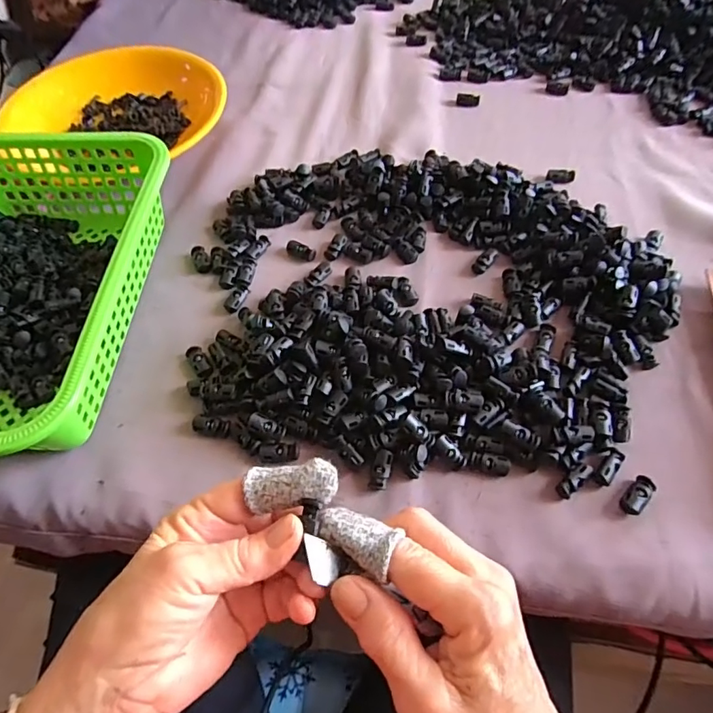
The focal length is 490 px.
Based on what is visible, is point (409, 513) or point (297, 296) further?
point (297, 296)

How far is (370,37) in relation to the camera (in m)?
0.659

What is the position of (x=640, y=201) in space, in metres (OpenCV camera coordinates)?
(0.280, -0.153, 0.486)

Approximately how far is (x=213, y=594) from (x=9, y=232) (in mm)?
430

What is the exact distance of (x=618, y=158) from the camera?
0.523m

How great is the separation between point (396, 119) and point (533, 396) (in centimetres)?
37.5

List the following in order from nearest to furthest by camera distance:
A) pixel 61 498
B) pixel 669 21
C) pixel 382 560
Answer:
pixel 382 560 < pixel 61 498 < pixel 669 21

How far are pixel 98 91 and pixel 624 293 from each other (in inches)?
24.30

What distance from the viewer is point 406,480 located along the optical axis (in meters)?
0.343

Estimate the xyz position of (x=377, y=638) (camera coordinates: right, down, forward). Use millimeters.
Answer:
(9, 116, 203)

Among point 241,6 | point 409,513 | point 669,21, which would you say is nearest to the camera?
point 409,513

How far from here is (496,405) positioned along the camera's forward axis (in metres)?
0.355

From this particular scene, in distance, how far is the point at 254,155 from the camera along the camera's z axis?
1.774ft

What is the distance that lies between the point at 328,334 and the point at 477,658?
0.778ft

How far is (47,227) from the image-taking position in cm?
47.4

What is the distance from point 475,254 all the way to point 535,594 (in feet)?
0.933

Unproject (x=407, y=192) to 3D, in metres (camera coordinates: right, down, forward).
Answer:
(0.048, -0.155, 0.467)

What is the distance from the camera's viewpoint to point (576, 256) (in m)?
0.411

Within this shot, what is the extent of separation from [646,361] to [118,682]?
1.294 feet

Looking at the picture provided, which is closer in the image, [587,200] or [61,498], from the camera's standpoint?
[61,498]

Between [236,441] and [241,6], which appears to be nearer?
[236,441]

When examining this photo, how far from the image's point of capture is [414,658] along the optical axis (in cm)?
19.8

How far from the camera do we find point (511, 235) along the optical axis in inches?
17.90
